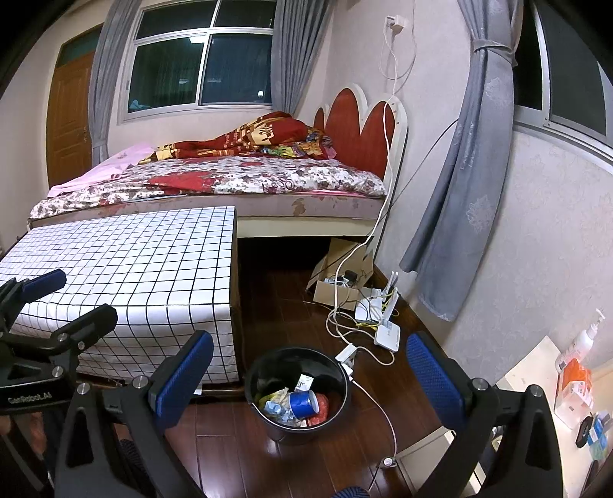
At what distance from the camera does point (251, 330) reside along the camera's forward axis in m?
0.903

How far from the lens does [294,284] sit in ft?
3.958

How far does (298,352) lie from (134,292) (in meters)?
0.428

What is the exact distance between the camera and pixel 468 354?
67.5 cm

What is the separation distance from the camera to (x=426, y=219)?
27.40 inches

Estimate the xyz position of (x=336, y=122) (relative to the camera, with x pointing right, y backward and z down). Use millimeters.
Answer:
(209, -1539, -1069)

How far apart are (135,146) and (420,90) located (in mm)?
2216

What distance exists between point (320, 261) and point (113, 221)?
1033 millimetres

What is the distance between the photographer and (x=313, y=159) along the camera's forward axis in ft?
4.993

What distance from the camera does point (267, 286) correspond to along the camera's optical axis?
1.157 m

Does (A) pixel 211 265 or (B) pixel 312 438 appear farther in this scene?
(B) pixel 312 438

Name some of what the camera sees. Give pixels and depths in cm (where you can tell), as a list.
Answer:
- bin (284, 433)
- cardboard box (342, 291): 104.2 cm
- white desk (536, 368)
- blue cup (303, 402): 51.6 cm

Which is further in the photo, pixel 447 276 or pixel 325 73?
pixel 325 73

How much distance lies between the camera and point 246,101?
186.6cm

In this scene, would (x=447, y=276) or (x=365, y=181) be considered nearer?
(x=447, y=276)

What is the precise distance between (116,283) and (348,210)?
0.954 m

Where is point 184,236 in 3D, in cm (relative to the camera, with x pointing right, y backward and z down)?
(-35.6, -60.3, -7.8)

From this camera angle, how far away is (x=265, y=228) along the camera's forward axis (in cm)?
100.6
